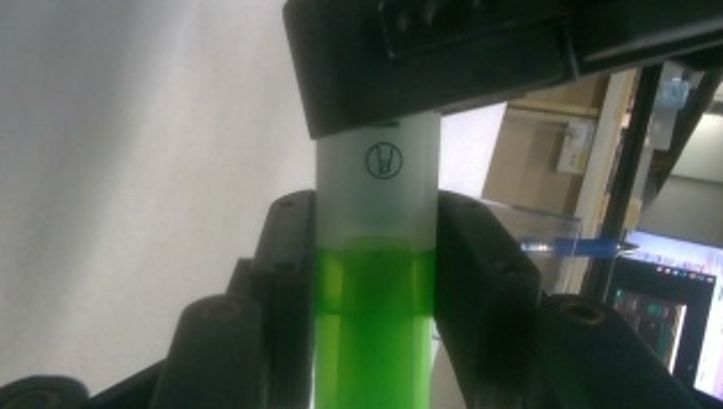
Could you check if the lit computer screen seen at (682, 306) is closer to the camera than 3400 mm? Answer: Yes.
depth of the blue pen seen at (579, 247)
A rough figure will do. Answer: 308 mm.
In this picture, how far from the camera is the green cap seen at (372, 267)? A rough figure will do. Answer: 80 mm.
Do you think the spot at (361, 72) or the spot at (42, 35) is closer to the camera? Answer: The spot at (361, 72).
